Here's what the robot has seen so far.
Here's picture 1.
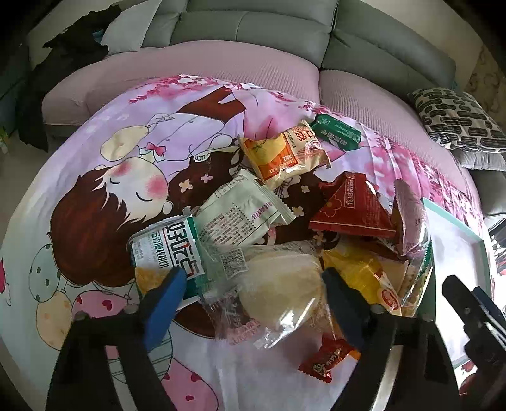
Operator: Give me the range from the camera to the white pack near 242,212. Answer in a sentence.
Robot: It's about 14.9 cm away.
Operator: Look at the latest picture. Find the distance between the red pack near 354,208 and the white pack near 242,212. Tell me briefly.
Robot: 8.9 cm or so.
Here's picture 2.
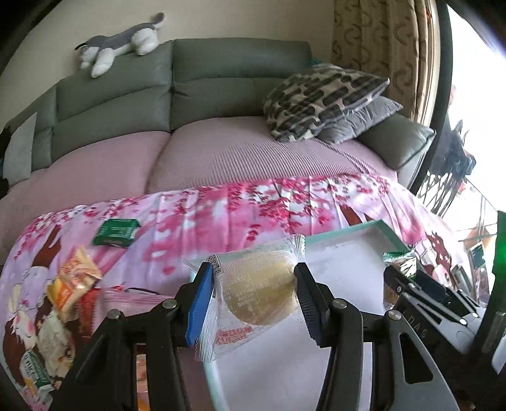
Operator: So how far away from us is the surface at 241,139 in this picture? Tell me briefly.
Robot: 51.8 cm from the camera.
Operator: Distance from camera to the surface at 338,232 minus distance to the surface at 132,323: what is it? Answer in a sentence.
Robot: The surface at 338,232 is farther by 18.7 cm.
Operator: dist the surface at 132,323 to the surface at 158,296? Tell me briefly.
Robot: About 10.6 cm, straight-line.
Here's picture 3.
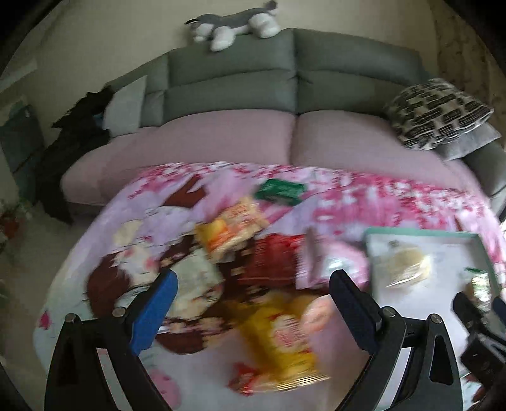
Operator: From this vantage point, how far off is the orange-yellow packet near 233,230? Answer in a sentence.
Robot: The camera is 25.8 cm from the orange-yellow packet near 233,230.
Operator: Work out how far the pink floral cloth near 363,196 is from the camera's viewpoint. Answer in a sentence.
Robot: I'd say 30.7 cm.
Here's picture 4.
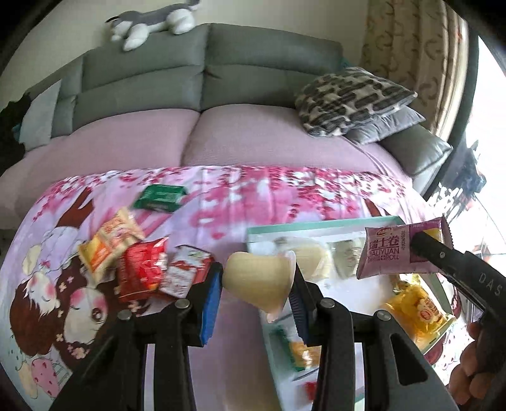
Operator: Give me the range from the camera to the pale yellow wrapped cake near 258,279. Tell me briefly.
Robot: Around 9.3 cm.
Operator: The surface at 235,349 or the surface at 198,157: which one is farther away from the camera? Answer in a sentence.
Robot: That would be the surface at 198,157.
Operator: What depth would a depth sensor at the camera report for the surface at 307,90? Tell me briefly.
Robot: Roughly 57.3 cm from the viewpoint.
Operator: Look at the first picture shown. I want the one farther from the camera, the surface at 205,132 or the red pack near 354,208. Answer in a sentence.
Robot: The surface at 205,132 sits farther back.
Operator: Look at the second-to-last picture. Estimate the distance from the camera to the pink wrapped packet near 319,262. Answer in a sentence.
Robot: It's about 16.4 cm away.
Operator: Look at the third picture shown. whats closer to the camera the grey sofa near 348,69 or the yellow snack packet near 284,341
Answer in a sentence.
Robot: That would be the yellow snack packet.
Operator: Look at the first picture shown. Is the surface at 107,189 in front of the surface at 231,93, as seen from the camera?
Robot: Yep
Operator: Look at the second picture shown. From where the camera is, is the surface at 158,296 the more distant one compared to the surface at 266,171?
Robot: Nope
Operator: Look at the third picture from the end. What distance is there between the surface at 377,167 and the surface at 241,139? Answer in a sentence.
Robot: My estimate is 43.6 cm.
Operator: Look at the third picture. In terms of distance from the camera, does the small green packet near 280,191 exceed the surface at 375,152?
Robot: Nope
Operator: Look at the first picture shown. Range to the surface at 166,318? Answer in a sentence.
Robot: The camera is 7.6 cm from the surface at 166,318.
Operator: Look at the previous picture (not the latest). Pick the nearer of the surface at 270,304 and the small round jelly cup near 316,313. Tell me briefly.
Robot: The small round jelly cup near 316,313, it seems.
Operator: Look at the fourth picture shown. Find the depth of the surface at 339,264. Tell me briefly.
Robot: 23.4 cm.
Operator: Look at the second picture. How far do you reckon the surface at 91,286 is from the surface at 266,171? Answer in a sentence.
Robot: They're about 39.1 cm apart.
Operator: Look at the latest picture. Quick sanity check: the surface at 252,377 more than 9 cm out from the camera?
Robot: Yep
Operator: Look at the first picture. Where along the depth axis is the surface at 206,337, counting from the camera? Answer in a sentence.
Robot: The camera is 11.6 cm from the surface at 206,337.
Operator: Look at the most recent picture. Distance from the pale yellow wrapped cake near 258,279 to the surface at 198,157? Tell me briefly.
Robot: Looks like 40.9 cm.
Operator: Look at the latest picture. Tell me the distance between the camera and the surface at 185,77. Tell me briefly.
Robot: 69.7 cm, roughly.
